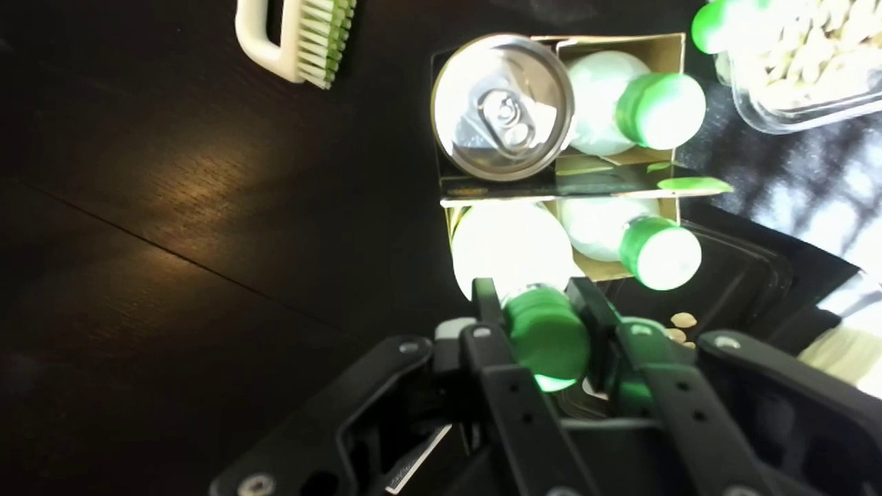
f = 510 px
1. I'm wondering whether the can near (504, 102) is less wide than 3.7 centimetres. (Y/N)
N
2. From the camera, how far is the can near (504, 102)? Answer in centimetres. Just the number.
19.1
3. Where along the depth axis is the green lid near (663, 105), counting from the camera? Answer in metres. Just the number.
0.172
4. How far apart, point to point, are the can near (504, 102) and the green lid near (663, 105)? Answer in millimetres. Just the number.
56
